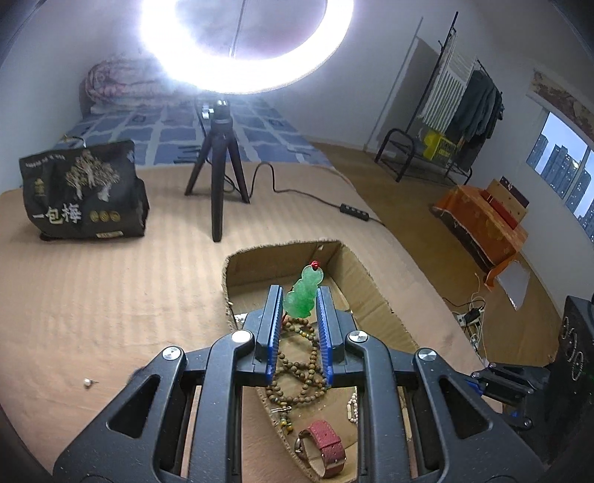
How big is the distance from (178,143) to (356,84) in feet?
5.255

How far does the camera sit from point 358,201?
0.563m

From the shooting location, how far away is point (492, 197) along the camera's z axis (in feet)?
4.193

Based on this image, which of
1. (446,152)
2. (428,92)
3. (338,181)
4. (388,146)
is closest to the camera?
(338,181)

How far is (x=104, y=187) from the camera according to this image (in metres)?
0.221

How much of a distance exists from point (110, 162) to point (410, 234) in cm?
133.2

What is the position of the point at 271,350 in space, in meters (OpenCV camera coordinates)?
(-0.009, 0.041, 0.073)

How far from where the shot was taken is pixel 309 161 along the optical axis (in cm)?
66.9

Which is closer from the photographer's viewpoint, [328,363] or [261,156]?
[328,363]

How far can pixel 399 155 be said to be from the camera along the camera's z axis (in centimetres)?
226.9

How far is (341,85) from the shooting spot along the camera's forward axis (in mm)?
1511

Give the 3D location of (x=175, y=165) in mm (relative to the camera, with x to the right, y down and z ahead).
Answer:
(-275, -155, 446)

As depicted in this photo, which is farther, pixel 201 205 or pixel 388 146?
pixel 388 146

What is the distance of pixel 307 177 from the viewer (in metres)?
0.567

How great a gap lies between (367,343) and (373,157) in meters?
2.217

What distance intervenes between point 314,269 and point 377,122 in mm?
2206

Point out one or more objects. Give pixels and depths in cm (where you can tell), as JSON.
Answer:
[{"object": "black bag", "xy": [82, 193]}, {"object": "green jade pendant", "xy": [303, 294], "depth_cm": 11.5}, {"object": "open cardboard box", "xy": [375, 294], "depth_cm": 26.8}, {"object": "red watch strap", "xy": [327, 446]}, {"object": "tripod", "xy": [219, 178], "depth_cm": 30.8}]

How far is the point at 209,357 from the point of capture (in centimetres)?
6.4
